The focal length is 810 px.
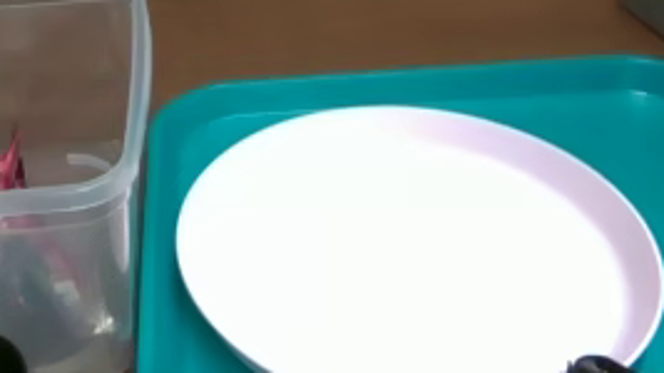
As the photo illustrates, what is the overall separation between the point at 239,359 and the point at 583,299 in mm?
133

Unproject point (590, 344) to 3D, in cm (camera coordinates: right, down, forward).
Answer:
(8.9, 5.5, 31.8)

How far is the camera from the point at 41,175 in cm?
39.8

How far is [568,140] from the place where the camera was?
43.8cm

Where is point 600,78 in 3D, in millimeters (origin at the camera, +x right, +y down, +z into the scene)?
(145, -61, 477)

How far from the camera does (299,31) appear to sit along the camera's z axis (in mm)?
543

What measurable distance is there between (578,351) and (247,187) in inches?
5.81

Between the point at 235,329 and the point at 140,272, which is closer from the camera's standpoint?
the point at 235,329

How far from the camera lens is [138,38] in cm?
31.7

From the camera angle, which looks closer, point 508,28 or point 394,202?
point 394,202

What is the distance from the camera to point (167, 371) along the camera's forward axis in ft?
0.97

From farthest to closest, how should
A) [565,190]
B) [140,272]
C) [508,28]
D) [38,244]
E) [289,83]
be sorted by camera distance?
[508,28] → [289,83] → [565,190] → [140,272] → [38,244]

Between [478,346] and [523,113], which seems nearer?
[478,346]

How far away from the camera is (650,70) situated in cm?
47.6

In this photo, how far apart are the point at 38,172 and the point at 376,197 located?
0.17m

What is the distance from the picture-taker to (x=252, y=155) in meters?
0.38

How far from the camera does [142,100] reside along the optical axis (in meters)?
0.28

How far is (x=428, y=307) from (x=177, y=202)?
0.13 meters

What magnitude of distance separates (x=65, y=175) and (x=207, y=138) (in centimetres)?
7.8

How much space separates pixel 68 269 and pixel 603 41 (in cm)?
40.1

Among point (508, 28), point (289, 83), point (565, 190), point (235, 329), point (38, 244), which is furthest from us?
point (508, 28)

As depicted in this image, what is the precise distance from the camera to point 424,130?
411mm

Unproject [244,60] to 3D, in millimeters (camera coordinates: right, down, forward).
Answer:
(-56, -80, 510)
